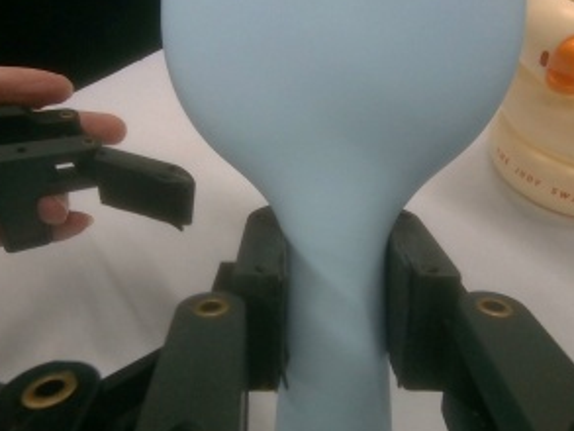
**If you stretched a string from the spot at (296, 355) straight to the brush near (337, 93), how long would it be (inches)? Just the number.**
2.1

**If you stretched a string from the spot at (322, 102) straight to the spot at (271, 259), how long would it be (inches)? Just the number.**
1.2

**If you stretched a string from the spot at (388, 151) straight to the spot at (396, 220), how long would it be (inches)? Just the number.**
0.8

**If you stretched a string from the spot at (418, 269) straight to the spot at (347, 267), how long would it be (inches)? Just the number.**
0.6

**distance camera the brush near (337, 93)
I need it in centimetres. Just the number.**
7.8

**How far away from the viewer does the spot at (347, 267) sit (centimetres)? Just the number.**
8.5

